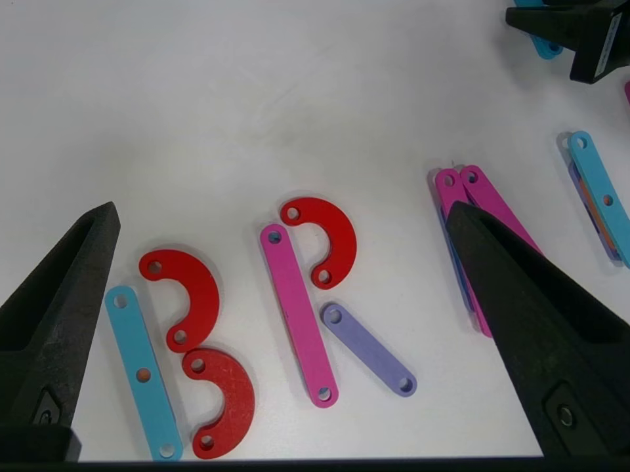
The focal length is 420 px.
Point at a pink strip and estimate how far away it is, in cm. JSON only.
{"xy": [287, 280], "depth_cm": 29.5}
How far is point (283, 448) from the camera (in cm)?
29.0
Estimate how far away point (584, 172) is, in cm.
33.5
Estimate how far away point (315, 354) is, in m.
0.29
